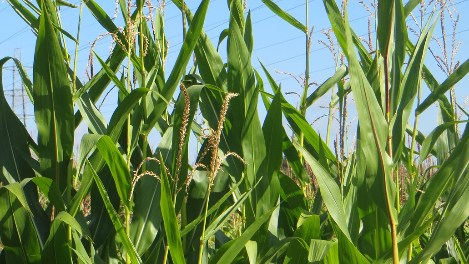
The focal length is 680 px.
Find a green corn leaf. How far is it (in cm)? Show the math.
Position in the image: (371, 159)
Opposite edges: (346, 12), (380, 254)
Size in pixels = √((380 - 346)² + (254 - 12)²) = 244 px
True size ≈ 58.0 cm
Depth = focal length × true size / size in pixels = 680 × 58.0 / 244 = 161.6 cm
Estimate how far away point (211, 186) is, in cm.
198.4
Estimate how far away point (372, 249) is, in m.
1.767
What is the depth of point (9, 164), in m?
1.950
